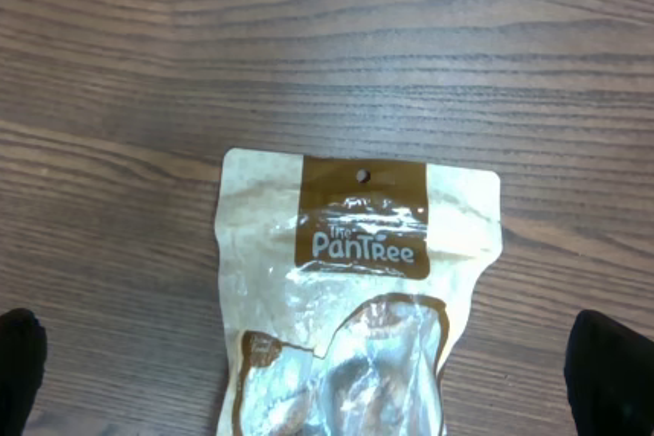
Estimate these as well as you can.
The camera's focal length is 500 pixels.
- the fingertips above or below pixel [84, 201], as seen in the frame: below
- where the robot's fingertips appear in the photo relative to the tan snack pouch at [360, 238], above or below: below
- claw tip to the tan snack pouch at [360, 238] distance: 0.17 m
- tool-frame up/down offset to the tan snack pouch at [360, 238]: down by 0.08 m
